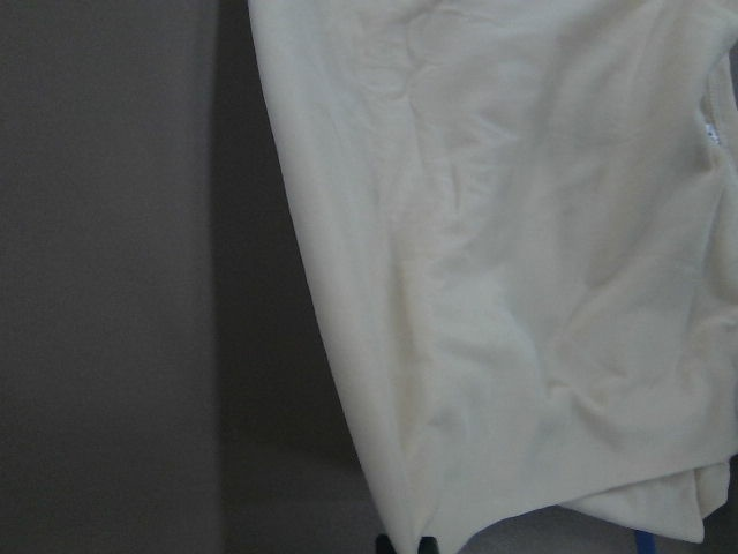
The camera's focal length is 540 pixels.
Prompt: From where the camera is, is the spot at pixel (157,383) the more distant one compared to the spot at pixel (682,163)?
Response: nope

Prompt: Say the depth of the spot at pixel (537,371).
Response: around 23.9 cm

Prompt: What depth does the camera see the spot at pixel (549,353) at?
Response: around 24.7 cm

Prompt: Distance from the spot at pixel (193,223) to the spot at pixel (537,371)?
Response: around 16.1 cm

